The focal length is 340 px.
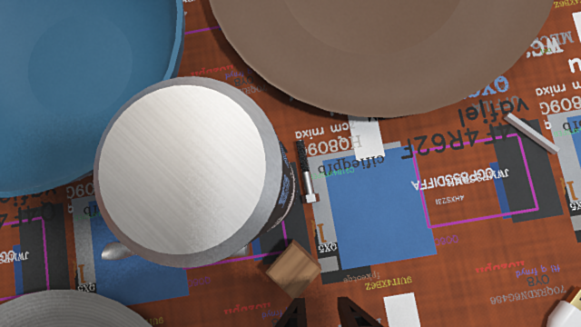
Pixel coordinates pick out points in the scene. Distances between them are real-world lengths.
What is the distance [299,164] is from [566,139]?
0.170m

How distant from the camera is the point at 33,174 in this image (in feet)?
0.656

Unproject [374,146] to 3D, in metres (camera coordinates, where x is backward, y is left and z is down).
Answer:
(-0.223, -0.055, -0.011)

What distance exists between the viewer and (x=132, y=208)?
9.0cm

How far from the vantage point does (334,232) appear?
218mm

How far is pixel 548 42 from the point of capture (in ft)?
0.738

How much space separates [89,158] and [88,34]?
94 millimetres

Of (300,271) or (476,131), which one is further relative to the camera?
(476,131)

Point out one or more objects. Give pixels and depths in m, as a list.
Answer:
- bolt (306, 174): 0.215 m
- can (192, 173): 0.090 m
- bowl (74, 80): 0.235 m
- USB stick (567, 312): 0.196 m
- block (294, 269): 0.194 m

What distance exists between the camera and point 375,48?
0.226 metres

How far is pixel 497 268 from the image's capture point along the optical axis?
0.689ft

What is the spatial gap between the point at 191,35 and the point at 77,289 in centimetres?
18.4

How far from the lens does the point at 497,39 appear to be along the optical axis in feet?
0.686

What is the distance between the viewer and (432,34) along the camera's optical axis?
225mm

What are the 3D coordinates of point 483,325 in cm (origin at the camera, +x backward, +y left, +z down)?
(-20.7, -11.6, 9.8)

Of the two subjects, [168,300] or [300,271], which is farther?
[168,300]

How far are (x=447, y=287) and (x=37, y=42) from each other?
31.8 centimetres
